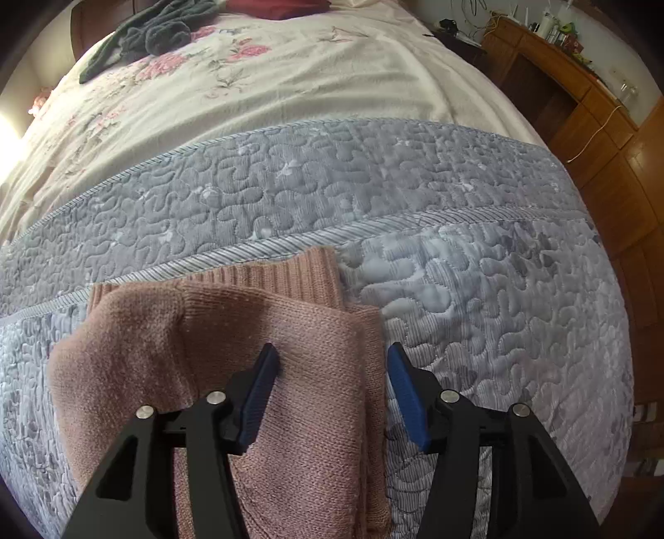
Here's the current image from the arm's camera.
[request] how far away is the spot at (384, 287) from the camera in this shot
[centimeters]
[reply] The spot at (384, 287) sits about 18.1 centimeters away.
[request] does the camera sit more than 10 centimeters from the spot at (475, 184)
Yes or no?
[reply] yes
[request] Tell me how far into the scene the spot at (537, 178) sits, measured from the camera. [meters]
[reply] About 0.251 meters.
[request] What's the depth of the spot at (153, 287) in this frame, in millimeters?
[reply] Somewhere near 107 millimeters.
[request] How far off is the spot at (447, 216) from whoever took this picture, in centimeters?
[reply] Close to 20.4 centimeters.
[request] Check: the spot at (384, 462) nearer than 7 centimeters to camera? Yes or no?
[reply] no
